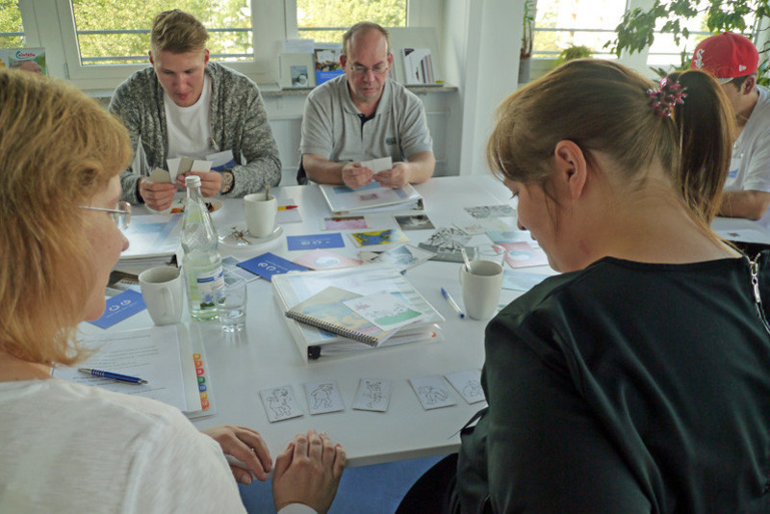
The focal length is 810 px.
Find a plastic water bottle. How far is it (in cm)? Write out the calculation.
Position in the image: (200, 254)
Edge pixels: (192, 175), (206, 318)
Span in the image = √((206 - 192)² + (318 - 175)²) = 144 px
Actual span ≈ 29.3 cm
Depth = focal length × actual span / span in the image = 810 × 29.3 / 144 = 164.8 cm
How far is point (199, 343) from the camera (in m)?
1.574
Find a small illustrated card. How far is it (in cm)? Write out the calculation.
Position in the image: (384, 310)
Edge pixels: (343, 301), (422, 318)
Span in the image = √((422 - 343)² + (318 - 301)²) = 81 px
Actual span ≈ 16.0 cm
Depth = focal length × actual span / span in the image = 810 × 16.0 / 81 = 160.0 cm
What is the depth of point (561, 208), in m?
1.312
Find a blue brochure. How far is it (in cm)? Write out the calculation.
Position in the image: (269, 266)
Edge pixels: (238, 264), (306, 268)
Span in the image = √((306 - 238)² + (268 - 264)²) = 68 px
Actual span ≈ 16.1 cm
Depth = focal length × actual span / span in the image = 810 × 16.1 / 68 = 191.8 cm
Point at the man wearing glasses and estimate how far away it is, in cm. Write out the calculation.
Position in the image: (365, 119)
Edge pixels: (363, 23), (367, 183)
Span in the image = √((367 - 363)² + (183 - 23)²) = 160 px
Actual span ≈ 56.3 cm
Depth = focal length × actual span / span in the image = 810 × 56.3 / 160 = 285.0 cm
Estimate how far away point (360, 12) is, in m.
3.765
